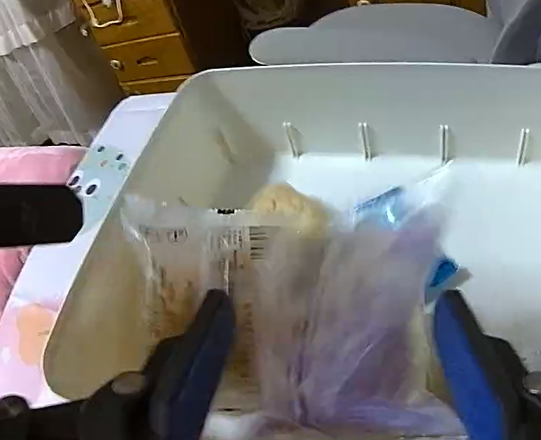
In this image, the depth of the surface at <464, 156> is roughly 0.301 m.
The depth of the surface at <108, 232> is 0.251 m.
From the lens, the surface at <89, 98> is about 1.389 m away.
The vector from the surface at <132, 79> to the surface at <464, 156> has a length of 1.300 m.
The distance between the lens and the surface at <19, 168> is 0.715 m.
The surface at <198, 350> appears at a camera distance of 0.093 m.
The vector from the surface at <108, 232> to the surface at <19, 168> has a length of 0.606 m.
The surface at <132, 79> sits 1.365 m from the camera.
